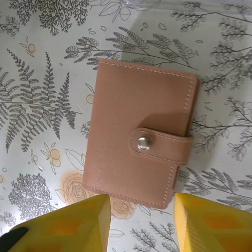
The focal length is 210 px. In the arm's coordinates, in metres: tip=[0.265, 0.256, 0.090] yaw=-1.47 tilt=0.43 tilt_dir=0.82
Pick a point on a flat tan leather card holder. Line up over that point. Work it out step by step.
Flat tan leather card holder: pixel (128, 105)
Going straight down, the gripper lands at: (164, 165)
Error right in the image ≈ -0.025 m
Error up in the image ≈ 0.044 m
Image right, in the arm's axes = (cos(yaw), sin(yaw)) = (cos(-1.47), sin(-1.47)) = (0.101, -0.995)
Image up, in the arm's axes = (-sin(yaw), cos(yaw)) = (0.995, 0.101)
Move = error right · image right + error up · image up = -0.025 · (0.101, -0.995) + 0.044 · (0.995, 0.101) = (0.041, 0.029) m
Goal = tip + move = (0.265, 0.256) + (0.041, 0.029) = (0.306, 0.285) m
Distance to move = √(0.041² + 0.029²) = 0.050 m
Lined up already (within 0.02 m)? 0.050 ≥ 0.02, so no
